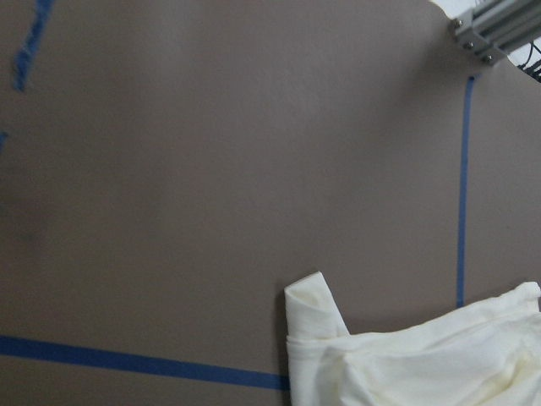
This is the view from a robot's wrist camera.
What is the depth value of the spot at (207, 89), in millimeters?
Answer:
301 mm
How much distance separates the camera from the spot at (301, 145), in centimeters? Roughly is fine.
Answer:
33 cm
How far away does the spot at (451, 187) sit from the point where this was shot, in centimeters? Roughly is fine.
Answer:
40 cm
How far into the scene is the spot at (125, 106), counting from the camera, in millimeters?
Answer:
272 mm
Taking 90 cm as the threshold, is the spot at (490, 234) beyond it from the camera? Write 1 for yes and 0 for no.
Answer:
0
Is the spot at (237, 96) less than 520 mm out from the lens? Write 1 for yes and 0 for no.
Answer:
1
